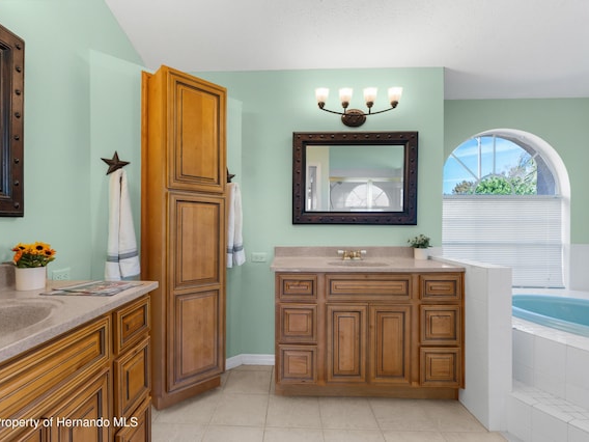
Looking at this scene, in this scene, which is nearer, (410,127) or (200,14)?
(200,14)

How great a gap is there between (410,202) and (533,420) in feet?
5.32

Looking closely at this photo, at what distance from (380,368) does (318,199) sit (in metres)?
1.42

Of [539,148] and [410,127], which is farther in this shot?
[539,148]

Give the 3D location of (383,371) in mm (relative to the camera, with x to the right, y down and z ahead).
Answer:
(620, 1064, 2056)

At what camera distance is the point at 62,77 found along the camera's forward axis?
162 centimetres

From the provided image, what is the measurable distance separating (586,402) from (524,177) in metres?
2.53

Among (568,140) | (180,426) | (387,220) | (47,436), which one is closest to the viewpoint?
(47,436)

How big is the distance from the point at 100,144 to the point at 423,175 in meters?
2.57

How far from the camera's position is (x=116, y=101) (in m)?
1.95

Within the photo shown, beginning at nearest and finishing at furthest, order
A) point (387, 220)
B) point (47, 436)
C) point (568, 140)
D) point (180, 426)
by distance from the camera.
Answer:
point (47, 436) → point (180, 426) → point (387, 220) → point (568, 140)

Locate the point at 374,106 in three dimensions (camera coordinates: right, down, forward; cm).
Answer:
(72, -103, 262)

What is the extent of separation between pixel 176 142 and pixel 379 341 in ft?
6.40

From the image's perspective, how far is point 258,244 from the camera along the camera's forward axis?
8.68 ft

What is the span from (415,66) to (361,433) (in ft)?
9.42

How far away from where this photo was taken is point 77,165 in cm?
174

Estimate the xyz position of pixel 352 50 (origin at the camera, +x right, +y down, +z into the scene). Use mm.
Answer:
(468, -1402, 2391)

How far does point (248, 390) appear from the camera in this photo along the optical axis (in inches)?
86.0

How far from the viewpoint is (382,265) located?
2.26m

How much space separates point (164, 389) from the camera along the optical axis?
1.86 meters

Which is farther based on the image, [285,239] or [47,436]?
[285,239]

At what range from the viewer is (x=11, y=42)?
4.12 ft

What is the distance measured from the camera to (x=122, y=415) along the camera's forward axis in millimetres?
1127
